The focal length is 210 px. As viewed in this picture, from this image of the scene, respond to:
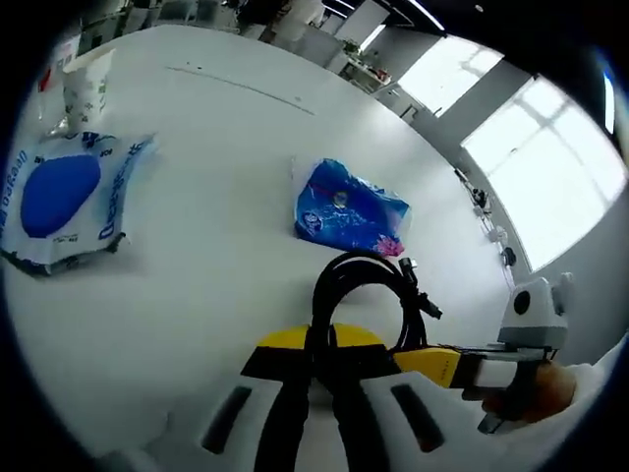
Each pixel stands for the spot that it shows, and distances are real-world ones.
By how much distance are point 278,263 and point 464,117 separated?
3027 mm

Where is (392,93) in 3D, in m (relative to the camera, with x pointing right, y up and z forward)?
(1.079, 2.106, 2.475)

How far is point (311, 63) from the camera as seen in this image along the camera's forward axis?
0.614 m

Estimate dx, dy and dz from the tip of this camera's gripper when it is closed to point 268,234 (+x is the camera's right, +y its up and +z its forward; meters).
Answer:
(-0.038, 0.050, 0.032)

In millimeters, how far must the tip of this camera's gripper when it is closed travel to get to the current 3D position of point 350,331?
31

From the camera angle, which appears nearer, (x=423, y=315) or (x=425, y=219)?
(x=423, y=315)

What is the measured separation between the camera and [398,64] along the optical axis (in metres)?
3.143

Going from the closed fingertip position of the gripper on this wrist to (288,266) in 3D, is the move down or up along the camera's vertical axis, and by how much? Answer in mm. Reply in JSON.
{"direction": "up", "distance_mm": 26}

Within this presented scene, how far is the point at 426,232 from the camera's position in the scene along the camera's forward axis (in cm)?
31.6

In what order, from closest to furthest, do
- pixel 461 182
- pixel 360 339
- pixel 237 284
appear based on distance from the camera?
pixel 360 339
pixel 237 284
pixel 461 182

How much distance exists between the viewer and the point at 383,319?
6.87 inches

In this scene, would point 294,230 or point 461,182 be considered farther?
point 461,182

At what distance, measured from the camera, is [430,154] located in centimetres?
78.0

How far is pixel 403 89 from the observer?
2958 mm

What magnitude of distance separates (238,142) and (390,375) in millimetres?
226

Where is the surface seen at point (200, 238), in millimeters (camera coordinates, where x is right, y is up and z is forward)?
(-81, -3, 124)

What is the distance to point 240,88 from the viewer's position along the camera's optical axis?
0.823ft

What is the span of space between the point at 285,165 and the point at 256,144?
4.2 centimetres

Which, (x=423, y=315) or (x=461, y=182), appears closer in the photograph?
(x=423, y=315)

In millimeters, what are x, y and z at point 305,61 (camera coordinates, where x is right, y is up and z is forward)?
(-61, 663, 593)

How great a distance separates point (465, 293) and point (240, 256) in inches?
14.82

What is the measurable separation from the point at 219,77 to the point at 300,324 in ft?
1.227

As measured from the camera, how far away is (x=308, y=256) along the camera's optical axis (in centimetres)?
16.6

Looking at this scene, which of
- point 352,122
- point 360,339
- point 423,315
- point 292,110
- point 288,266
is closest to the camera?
point 360,339

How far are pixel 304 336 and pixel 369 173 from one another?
264 mm

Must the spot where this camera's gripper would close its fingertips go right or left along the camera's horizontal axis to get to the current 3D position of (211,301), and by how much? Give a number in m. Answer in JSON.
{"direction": "left", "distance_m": 0.064}

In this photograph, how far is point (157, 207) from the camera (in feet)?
0.372
